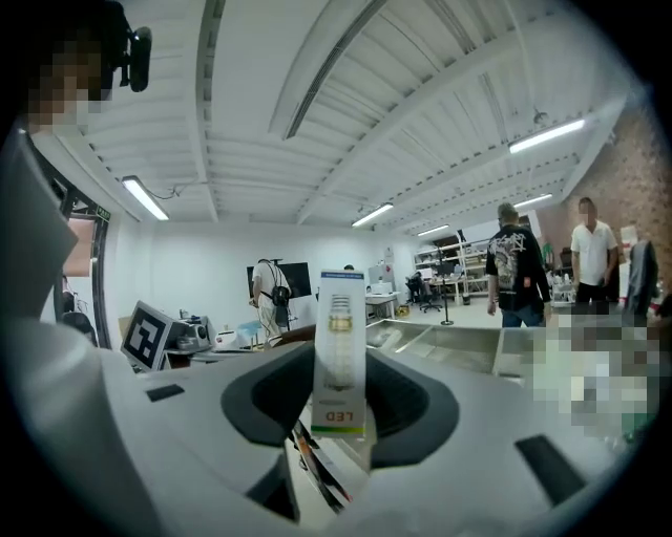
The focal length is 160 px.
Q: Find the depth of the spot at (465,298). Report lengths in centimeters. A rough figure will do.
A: 353 cm
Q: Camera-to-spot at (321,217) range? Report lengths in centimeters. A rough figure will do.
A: 379 cm
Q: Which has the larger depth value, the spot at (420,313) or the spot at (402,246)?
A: the spot at (402,246)
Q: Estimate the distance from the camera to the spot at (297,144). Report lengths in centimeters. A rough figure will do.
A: 163 cm
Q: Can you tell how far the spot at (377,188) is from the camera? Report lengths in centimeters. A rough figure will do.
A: 288 cm
